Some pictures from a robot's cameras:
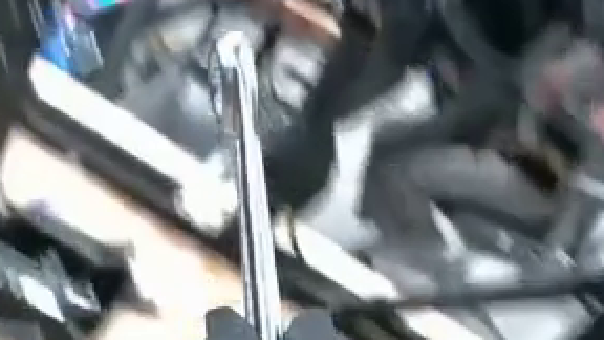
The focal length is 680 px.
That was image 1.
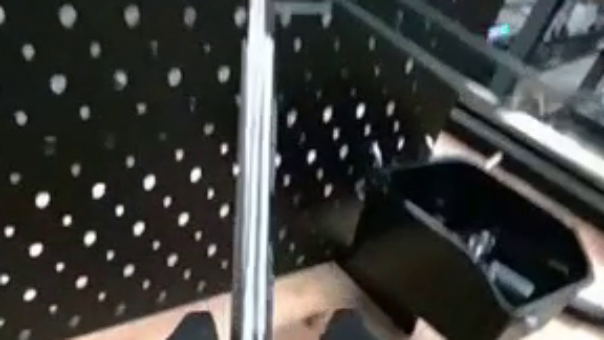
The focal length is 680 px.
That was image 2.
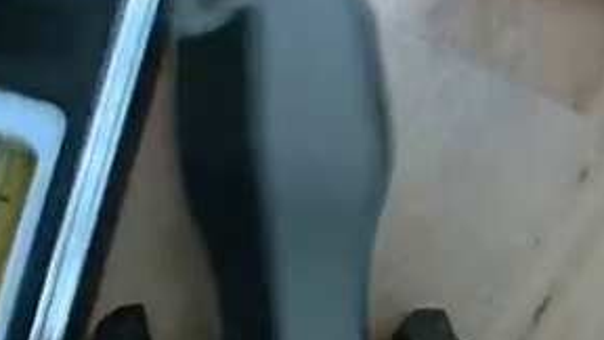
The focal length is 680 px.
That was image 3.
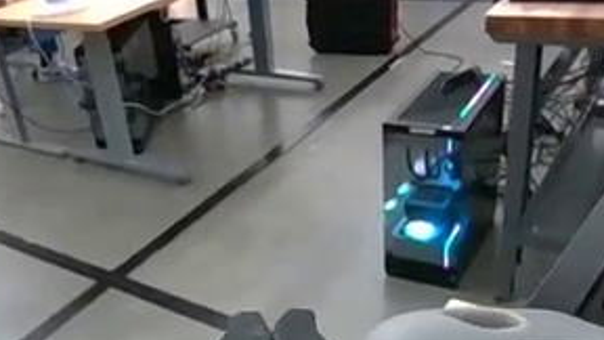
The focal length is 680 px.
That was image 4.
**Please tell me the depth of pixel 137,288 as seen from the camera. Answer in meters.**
Roughly 2.246 m.

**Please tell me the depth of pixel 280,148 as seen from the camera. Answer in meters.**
Its depth is about 3.132 m.

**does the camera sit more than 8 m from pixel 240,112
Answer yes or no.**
No

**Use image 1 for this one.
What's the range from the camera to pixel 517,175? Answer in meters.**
Estimated at 0.409 m.

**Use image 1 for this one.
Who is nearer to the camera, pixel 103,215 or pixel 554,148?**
It looks like pixel 554,148 is nearer.

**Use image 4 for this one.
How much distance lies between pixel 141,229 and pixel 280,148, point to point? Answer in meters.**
It comes to 0.820 m.

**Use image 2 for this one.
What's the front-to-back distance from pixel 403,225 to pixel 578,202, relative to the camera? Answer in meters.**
I'd say 0.311 m.

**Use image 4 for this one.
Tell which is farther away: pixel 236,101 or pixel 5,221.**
Pixel 236,101 lies farther out.

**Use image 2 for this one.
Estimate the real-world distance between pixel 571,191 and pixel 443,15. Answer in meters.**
approx 0.401 m

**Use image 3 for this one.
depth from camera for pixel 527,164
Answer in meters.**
Looks like 0.104 m.

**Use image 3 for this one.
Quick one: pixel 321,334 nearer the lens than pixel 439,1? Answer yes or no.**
Yes

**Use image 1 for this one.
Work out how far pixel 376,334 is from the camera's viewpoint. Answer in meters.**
0.789 m or so.

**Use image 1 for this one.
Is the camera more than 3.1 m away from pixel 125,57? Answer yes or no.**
No

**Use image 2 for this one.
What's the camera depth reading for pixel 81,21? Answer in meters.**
It's 0.236 m away.

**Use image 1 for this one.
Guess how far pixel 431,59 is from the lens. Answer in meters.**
About 0.414 m from the camera.

